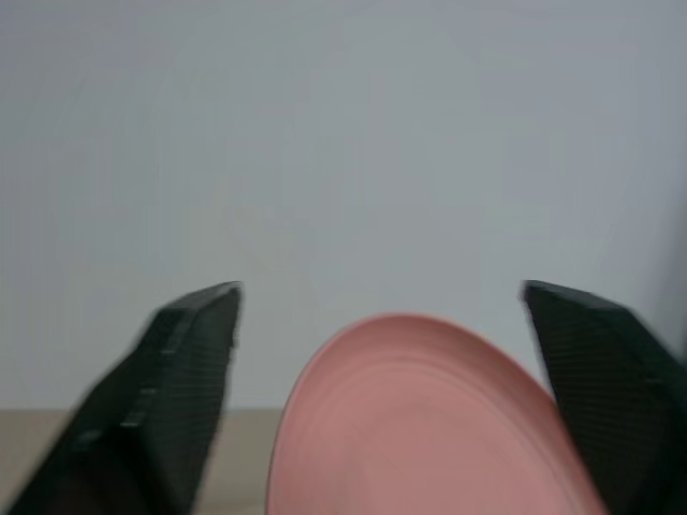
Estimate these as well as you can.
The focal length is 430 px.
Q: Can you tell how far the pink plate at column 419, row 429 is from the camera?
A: about 0.218 m
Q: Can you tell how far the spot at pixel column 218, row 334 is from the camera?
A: about 0.087 m
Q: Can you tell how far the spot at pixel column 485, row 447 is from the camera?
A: about 0.228 m
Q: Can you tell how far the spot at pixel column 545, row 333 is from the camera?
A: about 0.095 m
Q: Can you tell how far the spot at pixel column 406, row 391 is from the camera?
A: about 0.229 m
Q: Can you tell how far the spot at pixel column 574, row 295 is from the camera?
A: about 0.087 m
